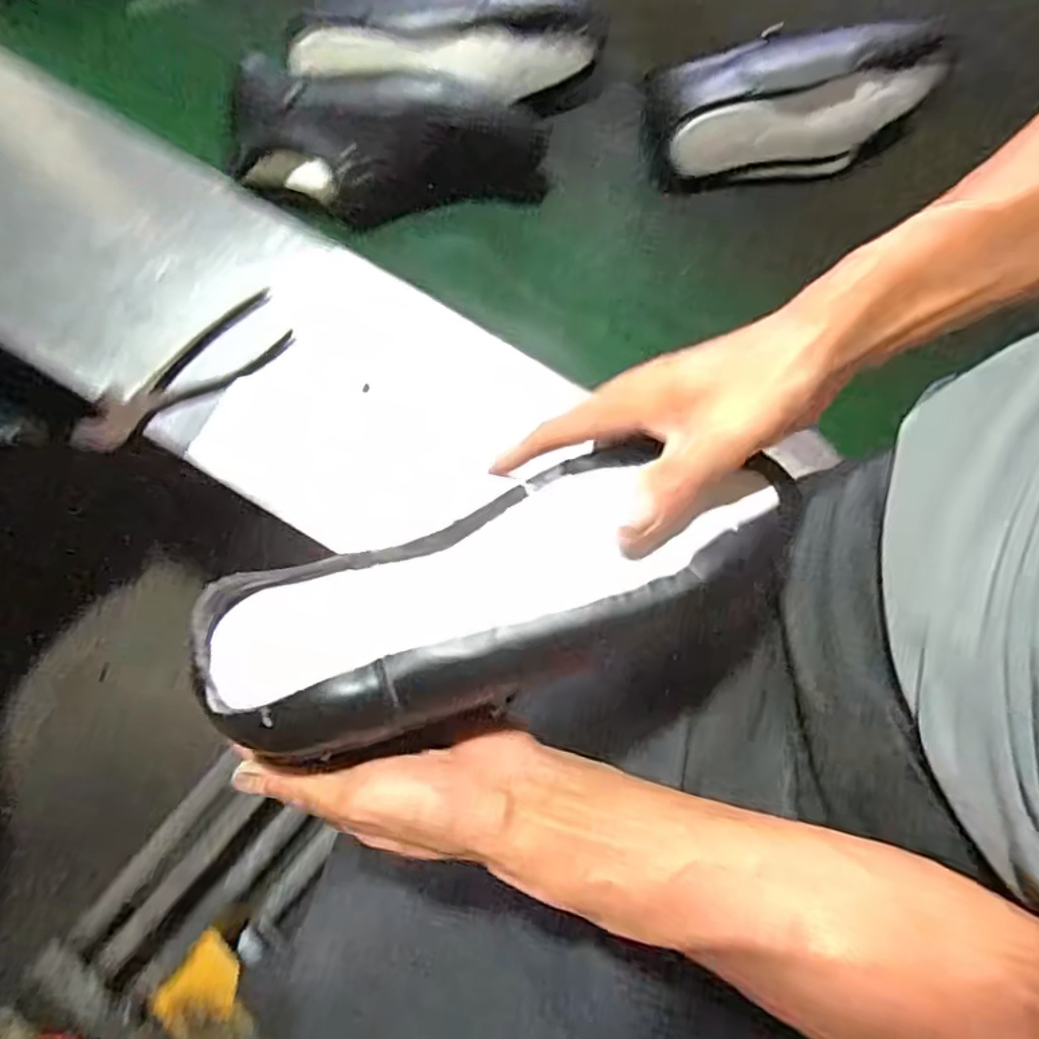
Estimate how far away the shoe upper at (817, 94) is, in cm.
68.3
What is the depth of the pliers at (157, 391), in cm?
63.7
